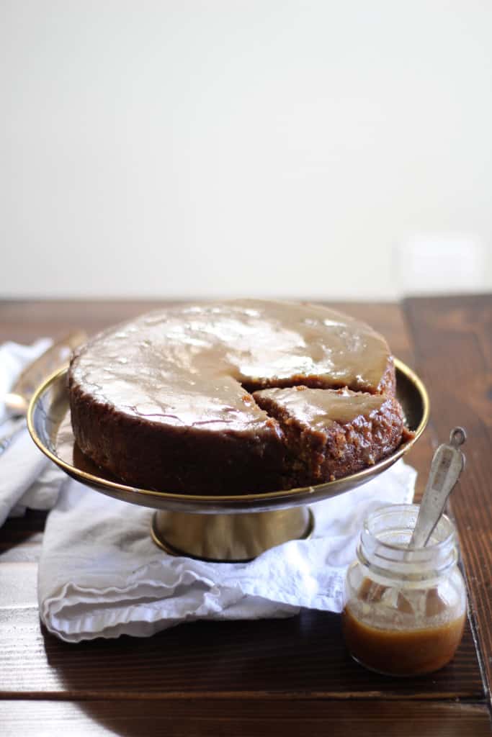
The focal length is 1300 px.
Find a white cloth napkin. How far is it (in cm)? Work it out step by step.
Position in the image: (183, 590)
Endpoints: (38, 584), (410, 499)
Size in the image = √((410 - 38)² + (584 - 499)²) = 382 px
Real size ≈ 25.6 cm
Distance from the camera = focal length · real size / size in the image = 1300 · 25.6 / 382 = 87.1 cm
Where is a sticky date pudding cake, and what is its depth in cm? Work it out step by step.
Position in the image: (236, 397)
Endpoints: (70, 400), (392, 394)
Size in the image = √((392 - 70)² + (400 - 394)²) = 322 px
Real size ≈ 21.8 cm
Distance from the camera = focal length · real size / size in the image = 1300 · 21.8 / 322 = 88.0 cm
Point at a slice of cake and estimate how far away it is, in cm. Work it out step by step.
Position in the image: (333, 429)
Endpoints: (257, 404), (400, 436)
Size in the image = √((400 - 257)² + (436 - 404)²) = 147 px
Real size ≈ 9.6 cm
Distance from the camera = focal length · real size / size in the image = 1300 · 9.6 / 147 = 84.9 cm
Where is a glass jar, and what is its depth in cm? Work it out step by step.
Position in the image: (404, 595)
Endpoints: (403, 675), (404, 504)
Size in the image = √((404 - 403)² + (675 - 504)²) = 171 px
Real size ≈ 10.5 cm
Distance from the camera = focal length · real size / size in the image = 1300 · 10.5 / 171 = 79.8 cm
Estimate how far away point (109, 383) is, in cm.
89.8
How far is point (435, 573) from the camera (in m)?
0.795
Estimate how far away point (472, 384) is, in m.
1.170
